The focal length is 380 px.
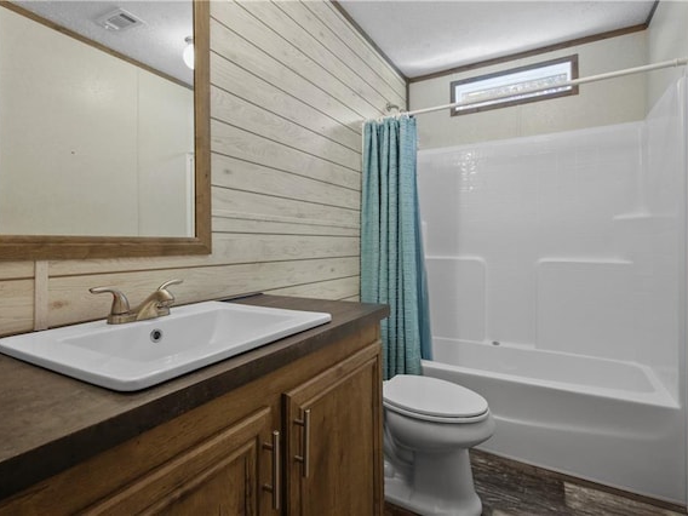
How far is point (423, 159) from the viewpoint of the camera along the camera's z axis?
286 cm

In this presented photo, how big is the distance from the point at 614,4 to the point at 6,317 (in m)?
3.07

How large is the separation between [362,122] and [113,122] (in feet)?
5.07

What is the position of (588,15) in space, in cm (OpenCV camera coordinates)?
(144, -144, 224)

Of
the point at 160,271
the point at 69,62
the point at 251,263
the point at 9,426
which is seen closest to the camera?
the point at 9,426

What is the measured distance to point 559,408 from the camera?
175cm

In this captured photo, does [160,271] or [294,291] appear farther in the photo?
[294,291]

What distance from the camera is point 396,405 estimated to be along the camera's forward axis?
1.55m

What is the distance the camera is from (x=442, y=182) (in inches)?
111

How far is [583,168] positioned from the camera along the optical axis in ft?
7.85

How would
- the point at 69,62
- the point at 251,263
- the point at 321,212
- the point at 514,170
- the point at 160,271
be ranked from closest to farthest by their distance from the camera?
the point at 69,62 → the point at 160,271 → the point at 251,263 → the point at 321,212 → the point at 514,170

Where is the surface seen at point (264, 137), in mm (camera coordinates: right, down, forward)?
(-327, -496, 1556)

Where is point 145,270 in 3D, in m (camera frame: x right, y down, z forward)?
(-0.58, 0.04, 1.11)

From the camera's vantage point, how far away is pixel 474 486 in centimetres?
167

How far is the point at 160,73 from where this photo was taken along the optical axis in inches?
45.9

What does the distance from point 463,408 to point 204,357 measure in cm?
118

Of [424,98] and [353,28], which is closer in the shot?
[353,28]

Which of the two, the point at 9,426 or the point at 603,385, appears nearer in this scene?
the point at 9,426

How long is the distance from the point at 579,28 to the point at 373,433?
2.71 meters

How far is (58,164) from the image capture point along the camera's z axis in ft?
3.05

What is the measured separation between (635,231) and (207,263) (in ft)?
7.85

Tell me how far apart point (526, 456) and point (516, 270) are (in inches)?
46.7

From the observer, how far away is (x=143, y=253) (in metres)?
1.09
